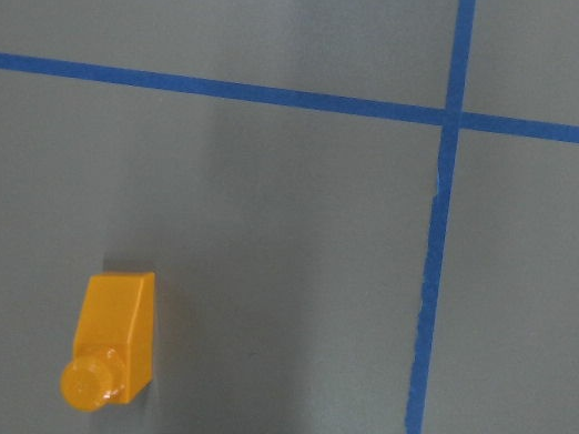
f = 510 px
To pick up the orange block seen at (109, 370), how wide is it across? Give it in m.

0.044 meters

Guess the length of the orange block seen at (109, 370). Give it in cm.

6.8 centimeters

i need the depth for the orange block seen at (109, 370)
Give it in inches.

10.2 inches

